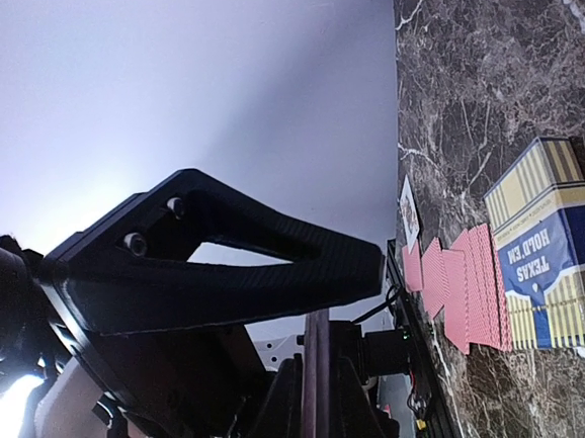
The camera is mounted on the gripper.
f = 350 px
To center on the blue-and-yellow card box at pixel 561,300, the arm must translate right.
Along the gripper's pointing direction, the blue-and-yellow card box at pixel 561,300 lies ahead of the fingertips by 2.3 centimetres.
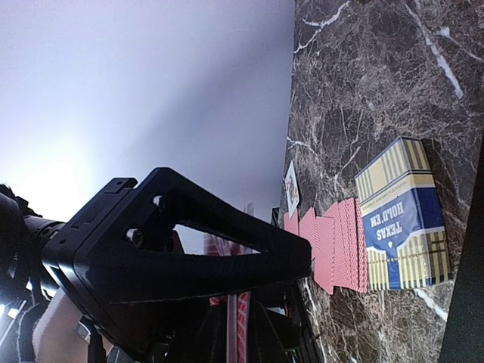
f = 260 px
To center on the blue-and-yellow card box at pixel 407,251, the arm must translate right.
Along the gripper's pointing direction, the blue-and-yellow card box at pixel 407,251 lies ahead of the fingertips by 3.4 centimetres.
